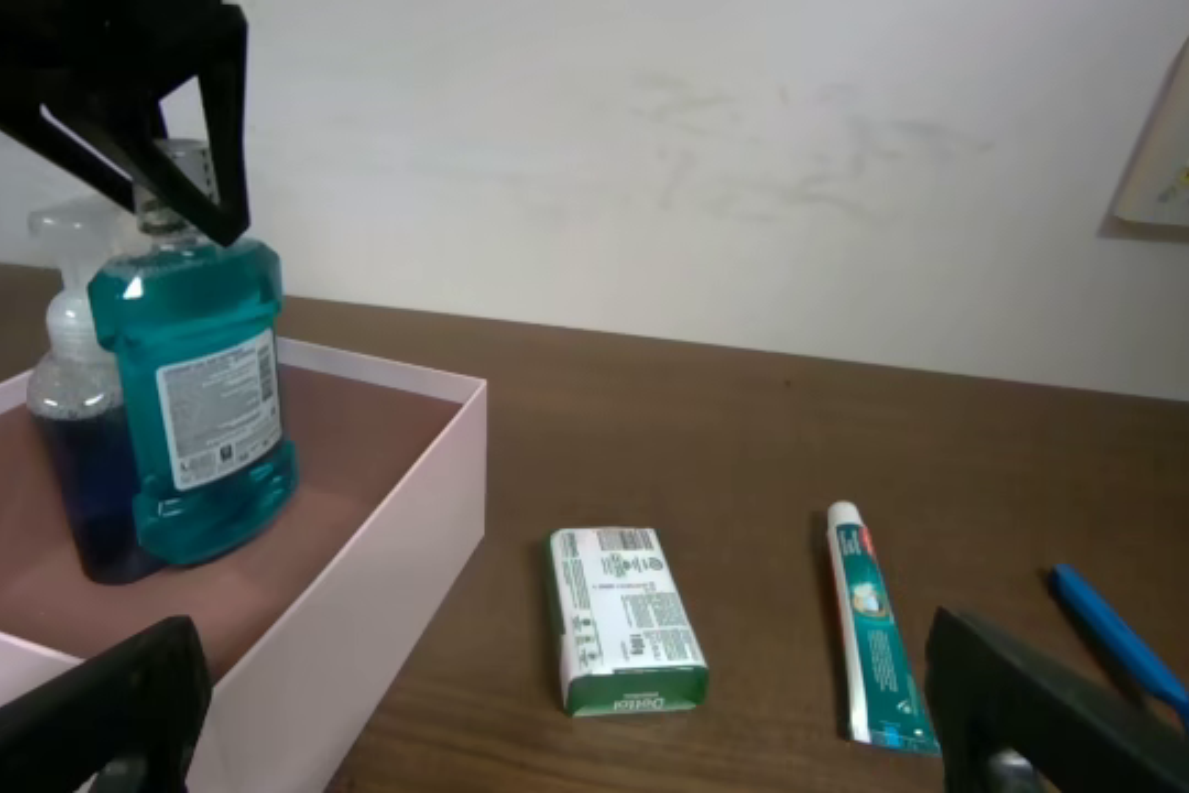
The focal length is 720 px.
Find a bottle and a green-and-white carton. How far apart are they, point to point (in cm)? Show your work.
Bottle: at (186, 298), depth ≈ 26.6 cm
Green-and-white carton: at (630, 653), depth ≈ 28.1 cm
Difference in the image plane ≈ 21.7 cm
Depth difference = 28.1 − 26.6 = 1.5 cm
Distance = √(difference in the image plane² + depth difference²) = √(21.7² + 1.5²) = 21.8 cm
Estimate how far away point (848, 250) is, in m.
0.573
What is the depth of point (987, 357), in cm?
59.7
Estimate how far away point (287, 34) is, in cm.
55.8
